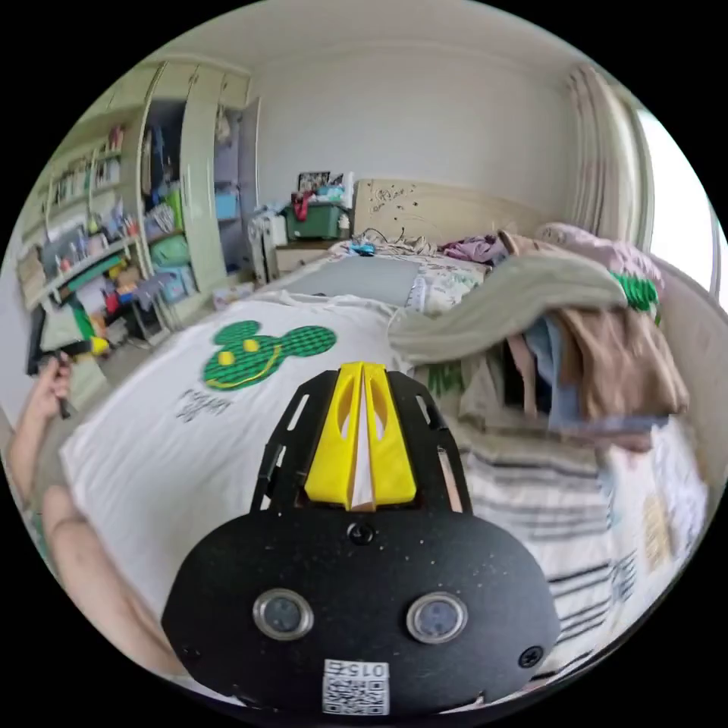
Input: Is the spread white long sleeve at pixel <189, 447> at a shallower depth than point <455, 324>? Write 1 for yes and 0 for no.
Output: 1
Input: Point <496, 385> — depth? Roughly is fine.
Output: 32 cm
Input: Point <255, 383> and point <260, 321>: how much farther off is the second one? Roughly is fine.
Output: 20 cm
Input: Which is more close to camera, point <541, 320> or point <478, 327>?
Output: point <541, 320>
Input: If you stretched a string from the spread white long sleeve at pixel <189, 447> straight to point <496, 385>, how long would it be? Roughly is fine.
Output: 51 cm
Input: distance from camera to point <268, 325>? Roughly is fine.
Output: 56 cm
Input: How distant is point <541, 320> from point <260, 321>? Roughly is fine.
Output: 67 cm
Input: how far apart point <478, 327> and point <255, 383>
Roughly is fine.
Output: 43 cm
